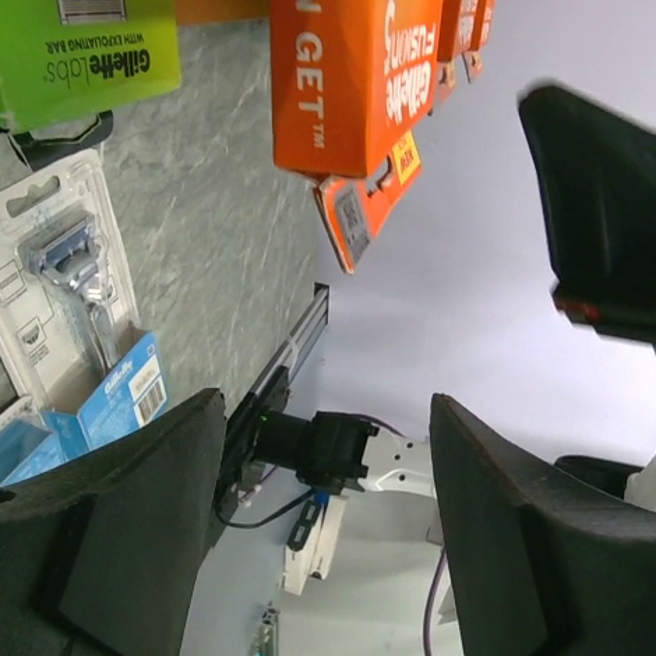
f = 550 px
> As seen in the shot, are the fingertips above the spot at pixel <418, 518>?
Yes.
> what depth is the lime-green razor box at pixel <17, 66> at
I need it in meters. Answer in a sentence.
Along the camera's viewing axis, the lime-green razor box is 0.155 m out.
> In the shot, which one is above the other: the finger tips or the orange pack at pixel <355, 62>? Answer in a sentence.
The orange pack at pixel <355, 62> appears above the finger tips in the shot.
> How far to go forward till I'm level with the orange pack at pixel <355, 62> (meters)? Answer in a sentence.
Projected onto the approach axis, the distance from the fingertips to the orange pack at pixel <355, 62> comes to 0.034 m.
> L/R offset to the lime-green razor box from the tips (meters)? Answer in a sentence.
I need to move sideways to line up with the lime-green razor box, and the move is 0.090 m left.
